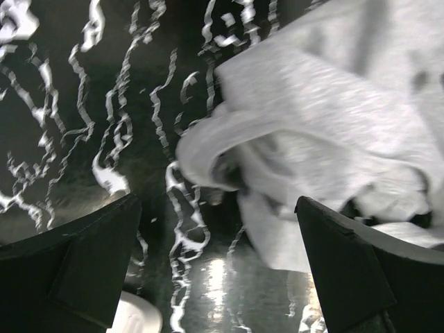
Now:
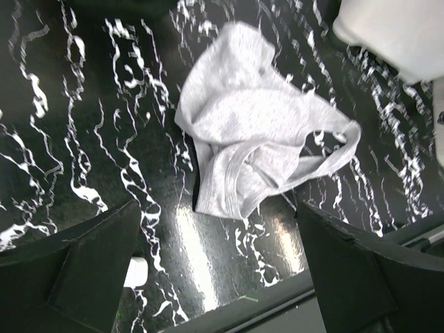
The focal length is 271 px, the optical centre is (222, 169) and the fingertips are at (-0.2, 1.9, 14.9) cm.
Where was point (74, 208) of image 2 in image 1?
[86, 196]
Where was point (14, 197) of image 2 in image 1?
[12, 154]
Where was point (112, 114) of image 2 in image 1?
[183, 78]
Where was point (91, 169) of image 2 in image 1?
[129, 147]
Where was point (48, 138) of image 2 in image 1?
[86, 84]
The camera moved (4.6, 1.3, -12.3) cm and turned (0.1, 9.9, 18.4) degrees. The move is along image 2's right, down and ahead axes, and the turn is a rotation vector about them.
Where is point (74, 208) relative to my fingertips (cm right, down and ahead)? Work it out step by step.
In image 1: (86, 196)
Lens distortion: small
With the camera's turn undone = (86, 196) rotated by (-0.1, -9.9, -18.4) degrees = (40, 253)
Disparity in y = 253 - 208 = 45 px
Pixels from centre = 253 - 169 = 84 px
Depth = (focal length · move down - pixels from centre · move ahead) / disparity = (271 · 1.3 - 84 · (-12.3)) / 45 = (352.3 - (-1033.2)) / 45 = 1385.5 / 45 = 30.8 cm
Right of the camera ≈ -17.1 cm
Down from the camera ≈ 4.5 cm
Offset = (right, down, depth) - fingertips = (-17.1, 4.5, 30.8) - (-0.2, 1.9, 14.9) = (-16.9, 2.6, 15.9) cm
Between the fingers? no
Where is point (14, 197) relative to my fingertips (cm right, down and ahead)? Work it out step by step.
In image 1: (12, 154)
Lens distortion: small
With the camera's turn undone = (12, 154) rotated by (-0.1, -9.9, -18.4) degrees = (-67, 239)
Disparity in x = -67 - 14 = -81 px
Pixels from centre = -67 - 222 = -289 px
Depth = (focal length · move right - pixels from centre · move ahead) / disparity = (271 · 4.6 - (-289) · (-12.3)) / (-81) = (1246.6 - 3554.7) / (-81) = -2308.1 / (-81) = 28.5 cm
Right of the camera ≈ -22.3 cm
Down from the camera ≈ 3.0 cm
Offset = (right, down, depth) - fingertips = (-22.3, 3.0, 28.5) - (-0.2, 1.9, 14.9) = (-22.1, 1.1, 13.6) cm
Between the fingers? no
